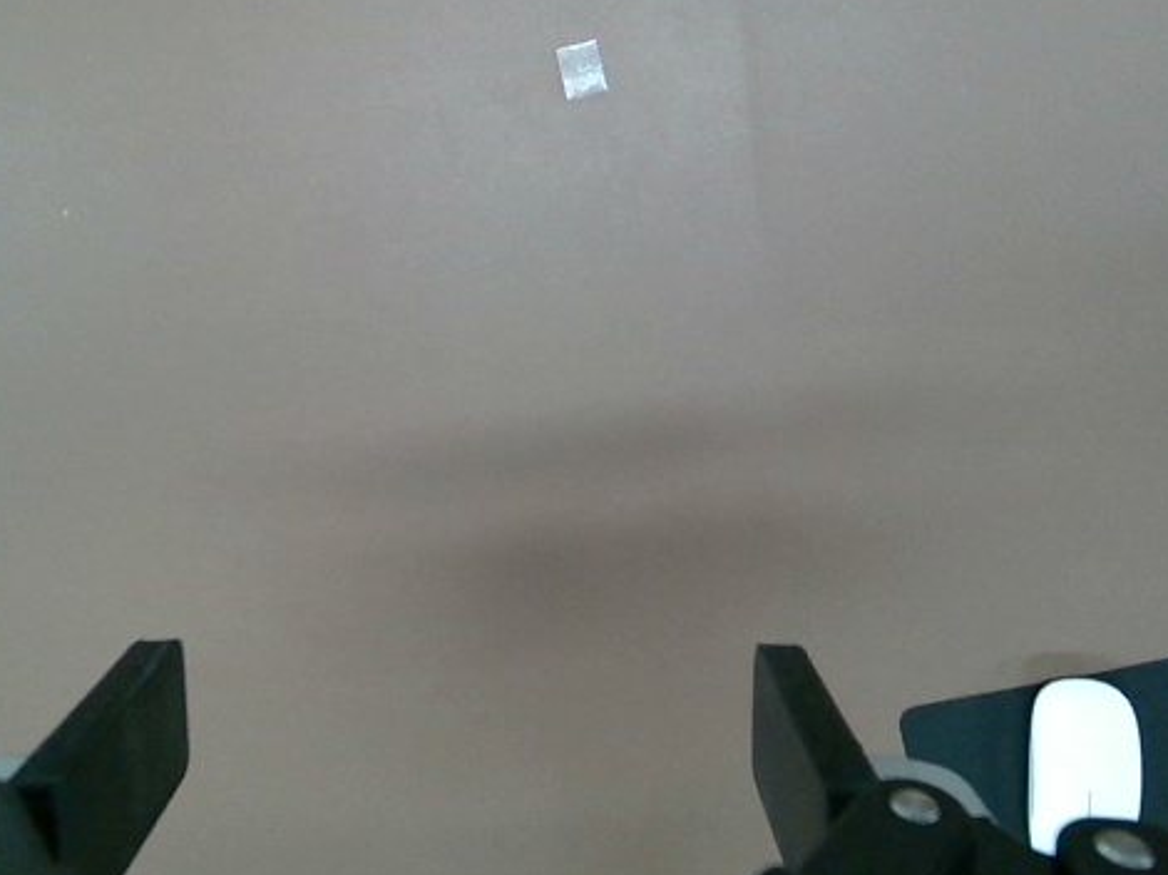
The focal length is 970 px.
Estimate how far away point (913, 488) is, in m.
0.553
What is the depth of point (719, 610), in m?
0.570
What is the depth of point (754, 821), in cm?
57.5
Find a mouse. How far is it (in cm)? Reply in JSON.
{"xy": [1087, 749], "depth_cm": 53.5}
